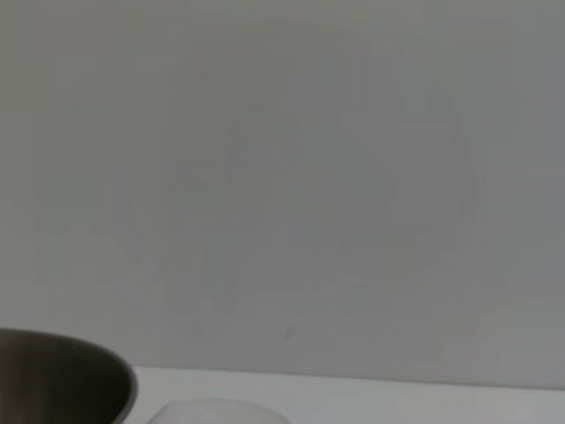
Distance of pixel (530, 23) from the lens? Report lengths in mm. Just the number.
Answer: 442
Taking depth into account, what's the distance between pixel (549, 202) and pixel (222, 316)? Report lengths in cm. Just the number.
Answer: 30.9
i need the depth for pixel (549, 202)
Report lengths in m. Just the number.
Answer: 0.467
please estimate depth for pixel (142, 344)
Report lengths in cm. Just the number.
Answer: 51.1
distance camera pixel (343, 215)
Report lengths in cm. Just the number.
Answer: 48.1
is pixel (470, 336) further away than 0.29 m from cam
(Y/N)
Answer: Y
